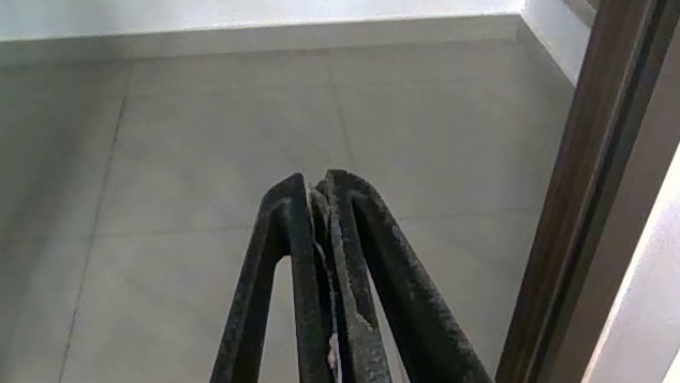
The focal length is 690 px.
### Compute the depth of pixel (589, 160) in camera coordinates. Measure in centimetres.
Somewhere near 49.7 cm.

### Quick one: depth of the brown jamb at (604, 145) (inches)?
That's 18.9 in.

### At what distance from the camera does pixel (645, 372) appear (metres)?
Roughly 0.473 m from the viewpoint.

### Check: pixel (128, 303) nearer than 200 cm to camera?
Yes.

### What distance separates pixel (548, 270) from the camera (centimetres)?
Maybe 57.0 cm.

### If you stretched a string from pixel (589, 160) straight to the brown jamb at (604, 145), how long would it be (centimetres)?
The distance is about 2.0 cm.

